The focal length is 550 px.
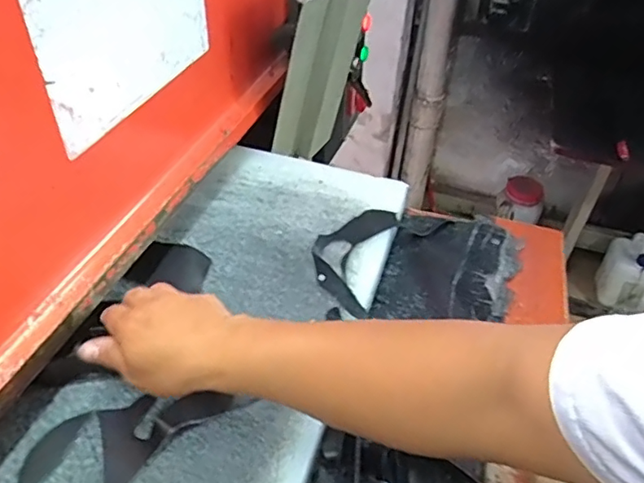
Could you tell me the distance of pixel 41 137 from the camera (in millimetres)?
434

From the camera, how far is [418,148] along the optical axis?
2.005 meters

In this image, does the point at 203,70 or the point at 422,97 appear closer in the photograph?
the point at 203,70

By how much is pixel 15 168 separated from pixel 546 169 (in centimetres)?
198.8

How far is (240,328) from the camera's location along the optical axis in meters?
0.417

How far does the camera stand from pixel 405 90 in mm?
1823

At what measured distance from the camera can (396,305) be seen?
0.637 meters

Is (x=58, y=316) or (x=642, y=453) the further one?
(x=58, y=316)

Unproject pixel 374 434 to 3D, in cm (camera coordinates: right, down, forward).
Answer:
(3.7, 13.4, 39.2)

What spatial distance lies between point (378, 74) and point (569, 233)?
38.54 inches

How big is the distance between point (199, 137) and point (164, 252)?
0.143 m

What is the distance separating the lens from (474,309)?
2.011ft

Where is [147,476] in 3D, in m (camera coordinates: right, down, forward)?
(-0.135, 0.182, 0.455)

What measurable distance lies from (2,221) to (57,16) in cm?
15.4

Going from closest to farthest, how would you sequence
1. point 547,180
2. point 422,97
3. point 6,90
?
point 6,90 < point 422,97 < point 547,180

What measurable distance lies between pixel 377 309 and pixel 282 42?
423mm

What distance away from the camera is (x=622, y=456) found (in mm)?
270

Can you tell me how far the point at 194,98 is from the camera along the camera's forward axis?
653 millimetres

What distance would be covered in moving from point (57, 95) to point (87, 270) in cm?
16.0

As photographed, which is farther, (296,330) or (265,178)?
(265,178)

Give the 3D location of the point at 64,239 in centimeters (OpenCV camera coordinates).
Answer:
(-22.4, -0.2, 50.2)

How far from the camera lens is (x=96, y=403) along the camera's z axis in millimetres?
498

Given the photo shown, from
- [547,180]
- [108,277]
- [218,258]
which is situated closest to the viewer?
[108,277]
